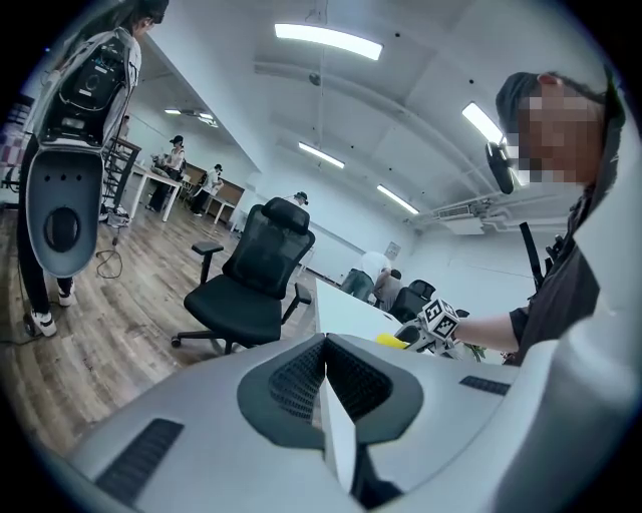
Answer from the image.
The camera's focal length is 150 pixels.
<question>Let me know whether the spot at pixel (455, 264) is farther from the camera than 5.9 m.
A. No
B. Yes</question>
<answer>A</answer>
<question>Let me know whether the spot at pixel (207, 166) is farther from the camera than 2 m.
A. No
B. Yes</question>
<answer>B</answer>
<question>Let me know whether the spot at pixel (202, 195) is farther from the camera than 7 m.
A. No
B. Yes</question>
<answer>A</answer>
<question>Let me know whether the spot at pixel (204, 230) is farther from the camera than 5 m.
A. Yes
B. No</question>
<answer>B</answer>
